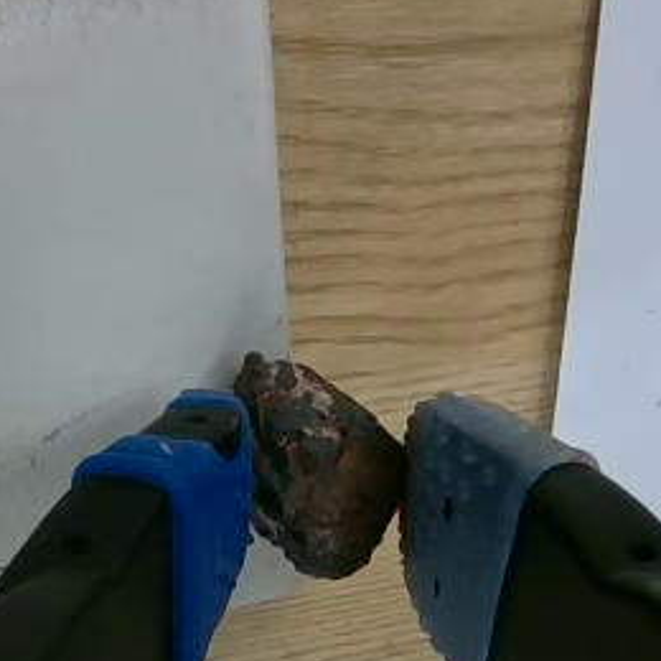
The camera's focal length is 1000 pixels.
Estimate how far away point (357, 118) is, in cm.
11.9
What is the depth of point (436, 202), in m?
0.126
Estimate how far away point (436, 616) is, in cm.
13.4
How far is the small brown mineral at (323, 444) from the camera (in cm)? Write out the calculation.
Physical size ~ 2.9 cm
Edge pixels: (312, 371), (343, 577)
Size in the image = sqrt((343 - 312)**2 + (577 - 371)**2) = 208 px
Depth = focal length * physical size / size in the image = 1000 * 2.9 / 208 = 13.9 cm
